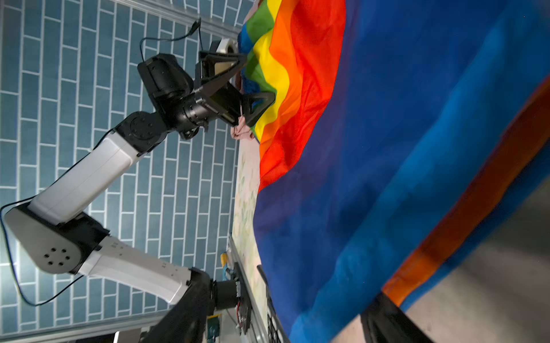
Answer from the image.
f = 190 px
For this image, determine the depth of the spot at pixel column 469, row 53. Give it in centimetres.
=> Approximately 6.5 centimetres.
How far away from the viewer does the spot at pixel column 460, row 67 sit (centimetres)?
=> Approximately 6.7 centimetres.
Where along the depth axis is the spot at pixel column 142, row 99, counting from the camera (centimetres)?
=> Approximately 65.5 centimetres.
